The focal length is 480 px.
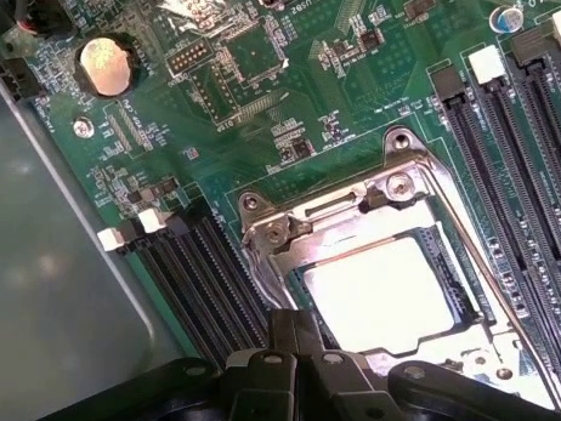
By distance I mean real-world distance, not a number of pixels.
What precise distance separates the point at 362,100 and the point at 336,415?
95 mm

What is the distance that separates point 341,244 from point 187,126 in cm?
6.7

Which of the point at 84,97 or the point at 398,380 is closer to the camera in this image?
the point at 398,380

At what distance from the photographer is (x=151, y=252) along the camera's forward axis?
7.29 inches

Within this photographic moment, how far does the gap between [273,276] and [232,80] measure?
7.2 cm

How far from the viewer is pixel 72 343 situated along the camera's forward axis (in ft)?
0.532

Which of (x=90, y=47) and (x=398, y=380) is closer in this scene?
(x=398, y=380)

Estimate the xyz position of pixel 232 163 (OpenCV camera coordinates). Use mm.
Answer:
(-17, -17, 168)

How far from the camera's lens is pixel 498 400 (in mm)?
95

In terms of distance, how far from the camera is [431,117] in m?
0.147

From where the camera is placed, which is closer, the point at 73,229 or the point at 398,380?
the point at 398,380

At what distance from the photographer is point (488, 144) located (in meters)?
0.145

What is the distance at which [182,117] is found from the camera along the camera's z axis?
16.5 centimetres

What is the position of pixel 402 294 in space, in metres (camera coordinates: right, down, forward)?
(0.041, 0.028, 0.165)

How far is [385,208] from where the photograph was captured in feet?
0.507

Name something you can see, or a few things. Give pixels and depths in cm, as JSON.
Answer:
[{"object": "cover", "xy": [373, 259], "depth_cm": 16.2}, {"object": "cpu", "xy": [379, 291], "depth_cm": 16.7}, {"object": "round coin battery", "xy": [108, 63], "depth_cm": 15.7}]

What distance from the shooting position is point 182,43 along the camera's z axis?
0.507ft

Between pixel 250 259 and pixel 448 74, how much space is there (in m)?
0.093
